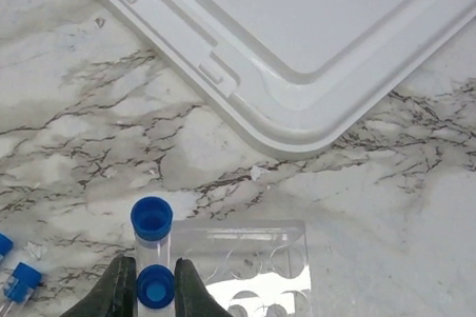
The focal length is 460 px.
> In the camera image, is it false that the white lid isn't on the blue cap seen at 150,214's left?
A. no
B. yes
A
> Of the white lid and the blue cap seen at 150,214, is the blue cap seen at 150,214 the one that isn't nearer the camera?
A. yes
B. no
B
> A pointer held at the white lid should indicate the blue cap seen at 150,214. Which way in the image does it aim horizontally, left or right?
A. left
B. right
A
> If the white lid and the blue cap seen at 150,214 swapped places, would the white lid end up closer to the camera than it is now?
A. no
B. yes
B
